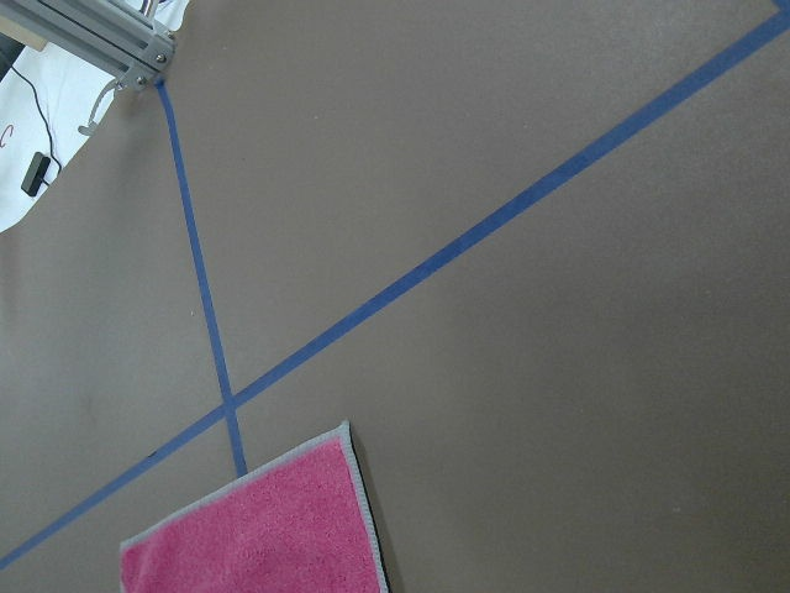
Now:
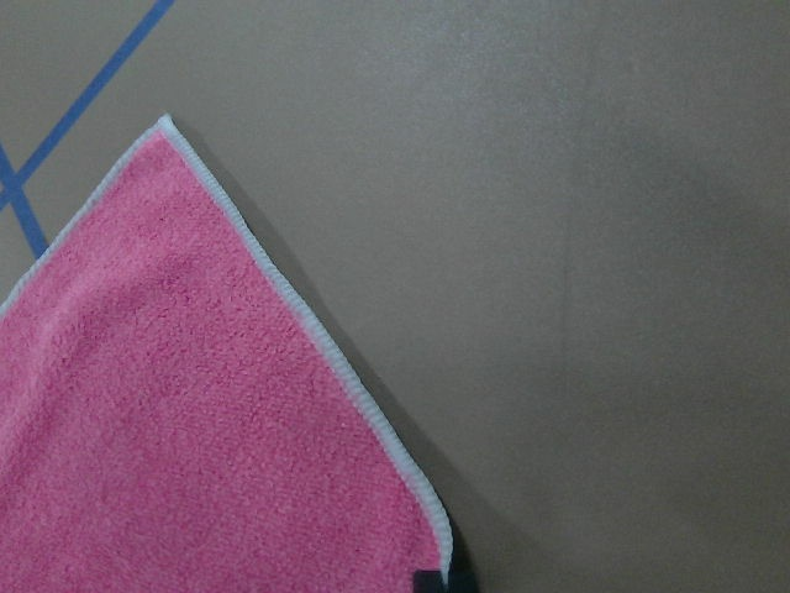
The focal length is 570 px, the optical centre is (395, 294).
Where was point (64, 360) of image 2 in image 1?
[248, 571]
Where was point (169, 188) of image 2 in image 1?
[336, 486]
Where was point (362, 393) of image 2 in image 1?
out of view
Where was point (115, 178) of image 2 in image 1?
[303, 451]
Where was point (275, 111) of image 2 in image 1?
[418, 471]
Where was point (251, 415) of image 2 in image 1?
out of view
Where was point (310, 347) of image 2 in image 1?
out of view
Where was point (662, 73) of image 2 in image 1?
out of view
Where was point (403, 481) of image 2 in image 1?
out of view
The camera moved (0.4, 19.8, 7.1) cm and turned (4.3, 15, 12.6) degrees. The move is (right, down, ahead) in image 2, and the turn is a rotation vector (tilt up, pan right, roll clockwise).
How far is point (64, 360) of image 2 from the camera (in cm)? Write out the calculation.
Match in image 1: (248, 571)
Lens distortion: small
Corrected for the turn = (248, 571) rotated by (-4.3, -15, -12.6) degrees = (146, 704)
Shift in y = 704 - 360 = 344 px
Pixels from centre = 704 - 294 = 410 px
Depth = (focal length · move down - pixels from centre · move ahead) / shift = (570 · 19.8 - 410 · 7.1) / 344 = (11286 - 2911) / 344 = 8375 / 344 = 24.3 cm
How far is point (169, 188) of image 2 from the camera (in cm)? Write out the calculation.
Match in image 1: (336, 486)
Lens distortion: small
Corrected for the turn = (336, 486) rotated by (-4.3, -15, -12.6) degrees = (228, 573)
Shift in y = 573 - 188 = 385 px
Pixels from centre = 573 - 294 = 279 px
Depth = (focal length · move down - pixels from centre · move ahead) / shift = (570 · 19.8 - 279 · 7.1) / 385 = (11286 - 1980.9) / 385 = 9305.1 / 385 = 24.2 cm
